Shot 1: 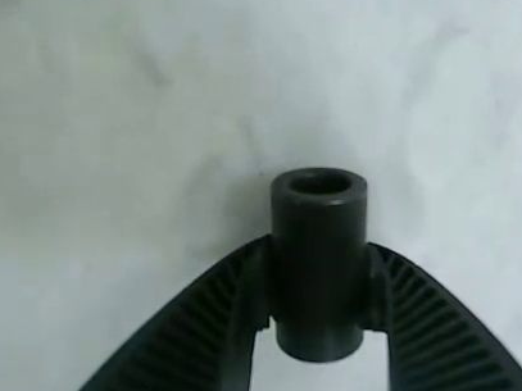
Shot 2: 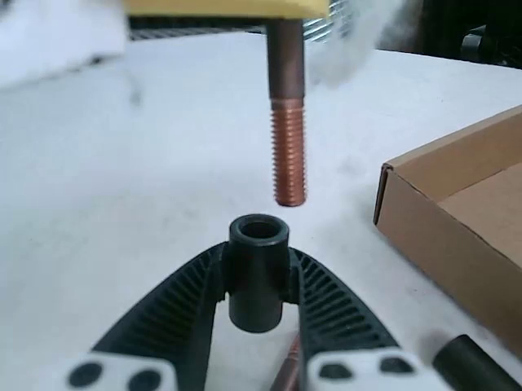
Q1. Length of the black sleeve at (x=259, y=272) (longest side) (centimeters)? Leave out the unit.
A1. 4.1

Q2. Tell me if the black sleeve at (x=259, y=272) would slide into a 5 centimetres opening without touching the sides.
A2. yes

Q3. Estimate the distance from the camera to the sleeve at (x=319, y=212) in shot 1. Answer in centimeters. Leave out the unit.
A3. 11.7

